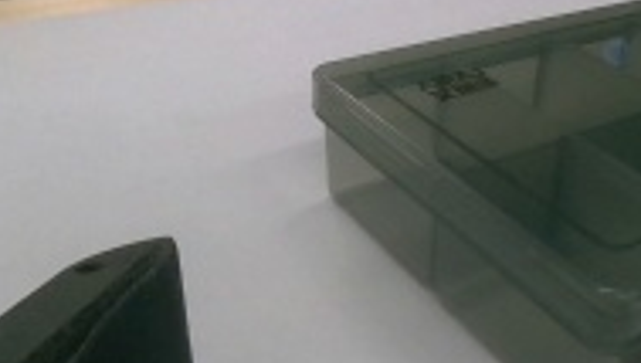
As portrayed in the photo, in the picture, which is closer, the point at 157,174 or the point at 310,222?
the point at 310,222

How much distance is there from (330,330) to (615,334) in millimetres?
84

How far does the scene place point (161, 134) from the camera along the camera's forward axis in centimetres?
30.2

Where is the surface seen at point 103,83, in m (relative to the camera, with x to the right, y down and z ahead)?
(-0.089, -0.041, 0.339)

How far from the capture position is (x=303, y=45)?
372 millimetres

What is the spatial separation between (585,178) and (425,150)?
4.4cm

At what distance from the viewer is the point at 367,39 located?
15.03 inches

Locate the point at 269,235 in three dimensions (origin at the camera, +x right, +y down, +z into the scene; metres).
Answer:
(-0.015, 0.018, 0.244)

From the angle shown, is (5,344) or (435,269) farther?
(435,269)

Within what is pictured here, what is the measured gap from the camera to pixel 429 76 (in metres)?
0.254

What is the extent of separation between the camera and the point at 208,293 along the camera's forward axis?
223 mm

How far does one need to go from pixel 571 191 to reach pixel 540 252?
3.2cm

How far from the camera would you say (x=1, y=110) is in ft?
1.044

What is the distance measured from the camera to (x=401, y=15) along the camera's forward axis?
408 mm

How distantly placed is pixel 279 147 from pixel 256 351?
0.353 feet

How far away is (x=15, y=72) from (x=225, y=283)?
17.4cm

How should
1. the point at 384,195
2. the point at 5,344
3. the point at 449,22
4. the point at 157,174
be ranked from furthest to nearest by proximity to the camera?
1. the point at 449,22
2. the point at 157,174
3. the point at 384,195
4. the point at 5,344

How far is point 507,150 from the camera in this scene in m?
0.203

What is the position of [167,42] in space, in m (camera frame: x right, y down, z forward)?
(-0.070, -0.066, 0.375)

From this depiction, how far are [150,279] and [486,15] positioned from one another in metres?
0.363

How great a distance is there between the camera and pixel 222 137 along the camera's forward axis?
0.983ft

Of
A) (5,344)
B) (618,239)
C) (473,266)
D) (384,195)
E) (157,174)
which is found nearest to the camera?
(5,344)
